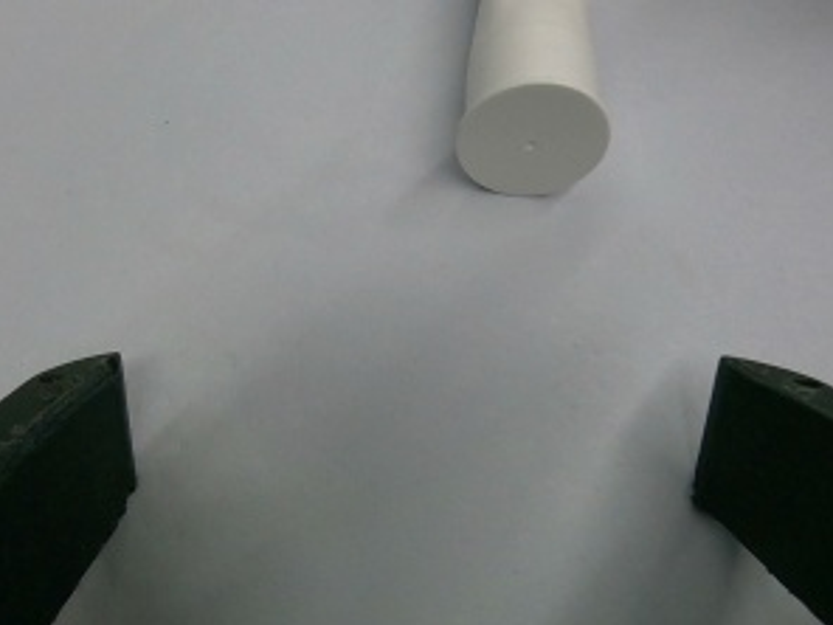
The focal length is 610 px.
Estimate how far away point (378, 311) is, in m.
0.114
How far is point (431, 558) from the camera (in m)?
0.095
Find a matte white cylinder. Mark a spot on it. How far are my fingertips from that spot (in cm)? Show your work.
Where the fingertips would meet: pixel (412, 378), depth ≈ 11.4 cm
Matte white cylinder: pixel (533, 139), depth ≈ 11.0 cm
Forward = object depth - fingertip depth = 11.0 - 11.4 = -0.4 cm
Right of the fingertips ≈ 2.2 cm
Down from the fingertips ≈ -4.3 cm
Total distance = √(forward² + right² + down²) = √((-0.4)² + 2.2² + (-4.3)²) = 4.8 cm
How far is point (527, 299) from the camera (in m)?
0.115
